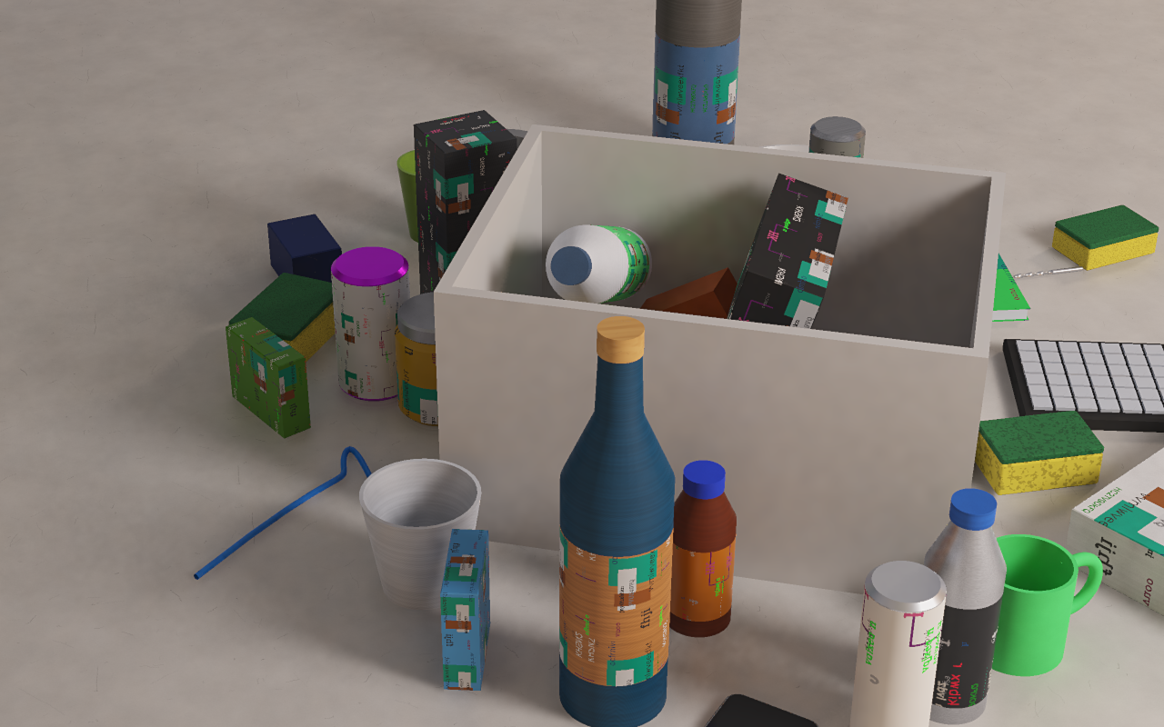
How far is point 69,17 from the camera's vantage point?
2469 mm

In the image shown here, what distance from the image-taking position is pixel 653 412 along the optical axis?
144.8cm

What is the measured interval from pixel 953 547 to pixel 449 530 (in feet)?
1.190

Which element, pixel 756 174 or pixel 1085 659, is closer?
pixel 1085 659

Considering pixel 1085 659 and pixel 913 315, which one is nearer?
pixel 1085 659

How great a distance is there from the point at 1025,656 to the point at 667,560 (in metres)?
0.287

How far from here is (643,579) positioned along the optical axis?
129.7 centimetres

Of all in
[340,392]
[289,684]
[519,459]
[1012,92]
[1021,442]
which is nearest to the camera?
[289,684]

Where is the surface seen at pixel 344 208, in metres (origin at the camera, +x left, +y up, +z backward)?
(0.245, 0.160, -2.029)

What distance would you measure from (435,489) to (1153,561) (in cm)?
54.0

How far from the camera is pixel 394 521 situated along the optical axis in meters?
1.499

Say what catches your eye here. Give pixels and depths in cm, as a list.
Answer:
- box [790,256]: 151.8 cm

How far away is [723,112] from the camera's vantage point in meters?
2.050

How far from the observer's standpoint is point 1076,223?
1.950 m

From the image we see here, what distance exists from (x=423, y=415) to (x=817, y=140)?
1.609 feet

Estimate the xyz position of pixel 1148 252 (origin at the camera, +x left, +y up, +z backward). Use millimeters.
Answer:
(-562, 111, -1953)

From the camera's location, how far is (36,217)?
2.006m

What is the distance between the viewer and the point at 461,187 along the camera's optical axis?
1743mm
